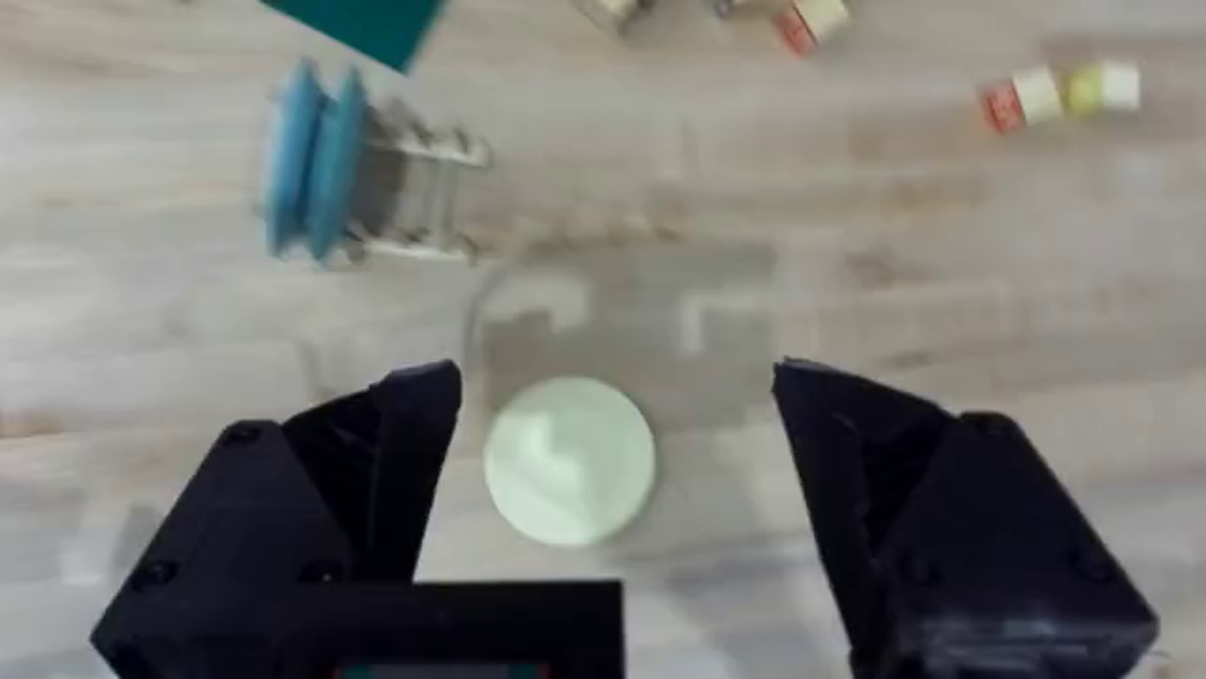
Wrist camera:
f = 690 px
Find the true width of the cream plate @ (x=570, y=463). Answer in a sentence.
Edge to edge, the cream plate @ (x=570, y=463) spans 11.8 centimeters.
What's the straight distance from the rack @ (x=417, y=189) over to the cream plate @ (x=570, y=463)? Answer in a sentence.
The real-world distance between the rack @ (x=417, y=189) and the cream plate @ (x=570, y=463) is approximately 21.1 centimeters.
